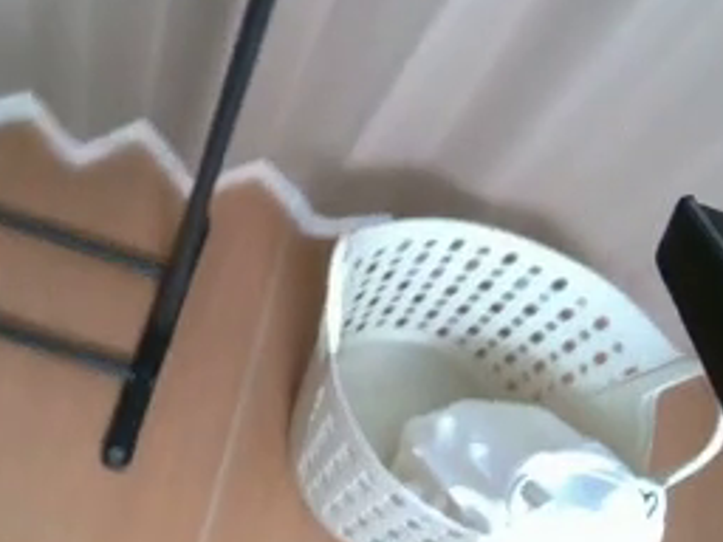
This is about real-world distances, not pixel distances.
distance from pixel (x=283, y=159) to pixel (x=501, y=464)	0.606 metres
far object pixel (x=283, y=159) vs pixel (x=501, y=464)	pixel (x=283, y=159)
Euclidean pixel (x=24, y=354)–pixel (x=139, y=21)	0.470 metres
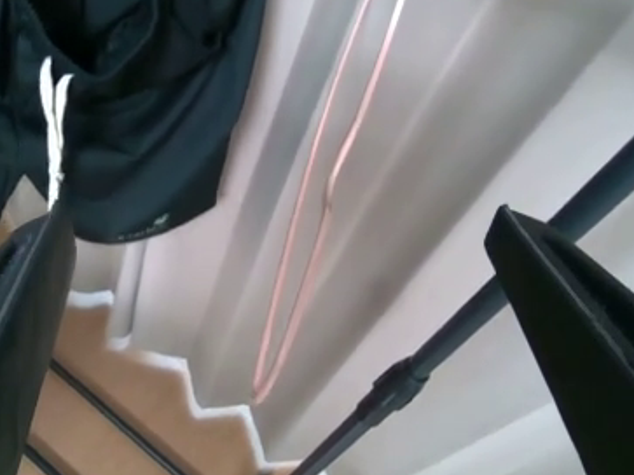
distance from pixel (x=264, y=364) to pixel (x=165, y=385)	0.347 metres
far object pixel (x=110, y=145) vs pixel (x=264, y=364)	pixel (x=264, y=364)
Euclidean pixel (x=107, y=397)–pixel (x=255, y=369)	0.386 metres
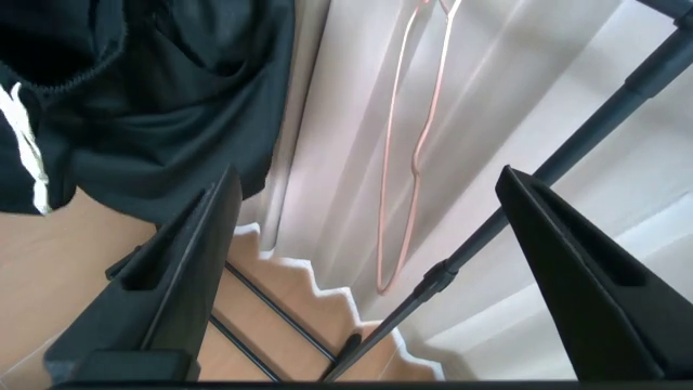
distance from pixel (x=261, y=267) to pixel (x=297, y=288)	0.171 metres
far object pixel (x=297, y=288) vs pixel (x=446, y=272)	pixel (x=297, y=288)
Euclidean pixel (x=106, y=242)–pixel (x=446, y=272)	1.230 metres
